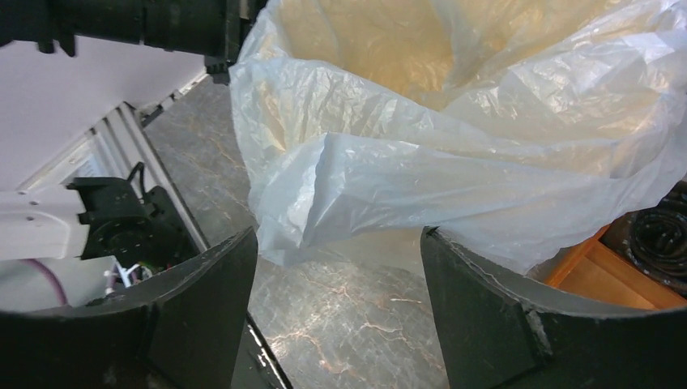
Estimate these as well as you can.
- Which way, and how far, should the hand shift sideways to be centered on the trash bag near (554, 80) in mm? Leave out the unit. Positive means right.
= 109
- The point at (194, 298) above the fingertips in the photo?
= no
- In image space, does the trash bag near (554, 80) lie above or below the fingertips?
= above
